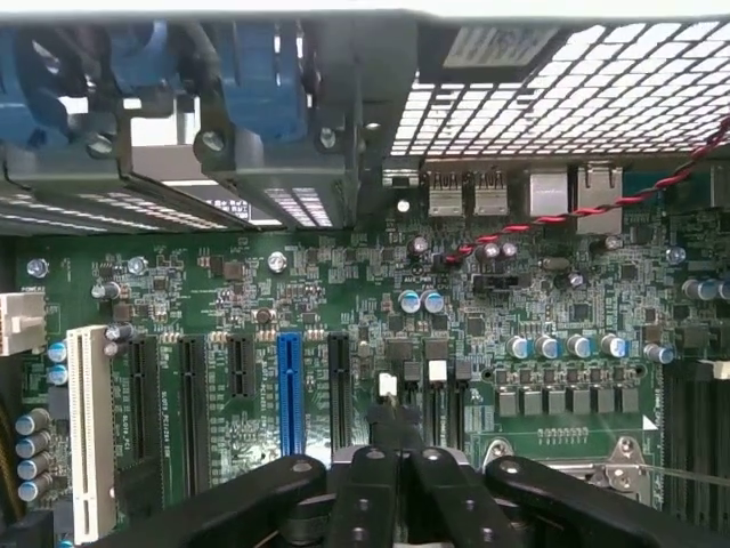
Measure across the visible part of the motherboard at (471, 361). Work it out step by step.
Actual size ≈ 29.9 cm
Edge pixels: (24, 385), (722, 349)
Size in the image = √((722 − 24)² + (385 − 349)²) = 699 px
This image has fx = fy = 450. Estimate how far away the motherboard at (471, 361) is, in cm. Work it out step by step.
Depth = focal length × actual size ÷ size in the image = 450 × 29.9 ÷ 699 = 19.2 cm
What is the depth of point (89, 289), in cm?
18.9
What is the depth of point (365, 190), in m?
0.175
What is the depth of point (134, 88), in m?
0.075
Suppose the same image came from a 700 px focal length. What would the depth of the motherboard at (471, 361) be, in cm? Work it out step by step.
Depth = focal length × actual size ÷ size in the image = 700 × 29.9 ÷ 699 = 29.9 cm
